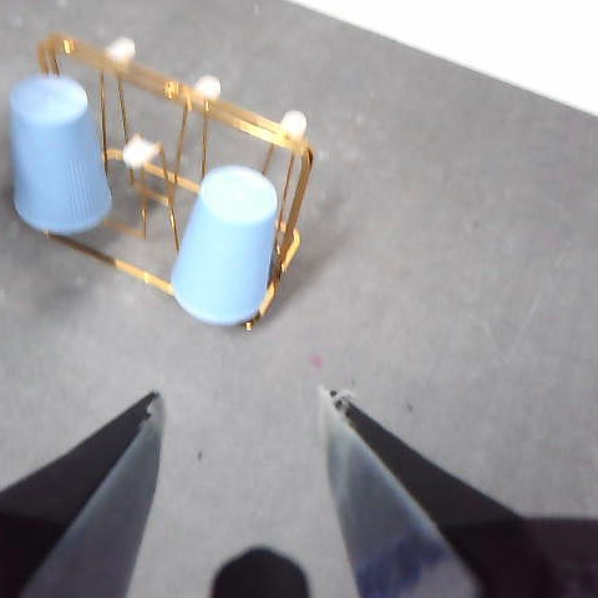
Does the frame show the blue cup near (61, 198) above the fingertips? yes
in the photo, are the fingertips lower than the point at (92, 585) no
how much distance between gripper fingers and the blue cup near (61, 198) 37.7 centimetres
